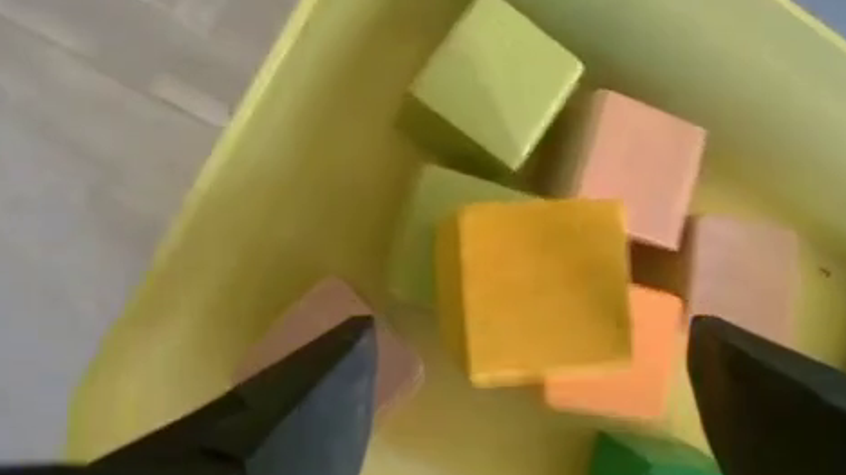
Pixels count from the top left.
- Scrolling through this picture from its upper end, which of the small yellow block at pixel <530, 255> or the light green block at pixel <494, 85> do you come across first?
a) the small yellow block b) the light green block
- b
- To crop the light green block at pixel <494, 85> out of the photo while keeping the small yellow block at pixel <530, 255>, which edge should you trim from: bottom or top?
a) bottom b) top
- b
